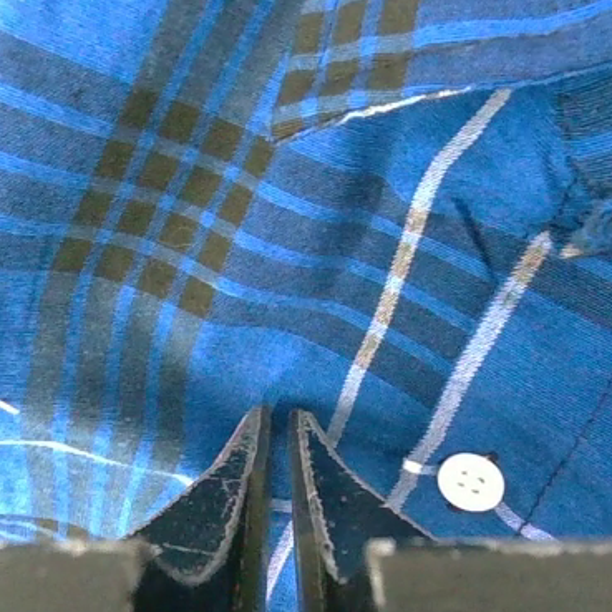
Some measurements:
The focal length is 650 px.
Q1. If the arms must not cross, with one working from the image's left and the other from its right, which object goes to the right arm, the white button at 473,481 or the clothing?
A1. the white button

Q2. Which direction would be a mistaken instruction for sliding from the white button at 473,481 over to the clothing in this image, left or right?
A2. right

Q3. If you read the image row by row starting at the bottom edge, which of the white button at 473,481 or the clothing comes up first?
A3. the white button

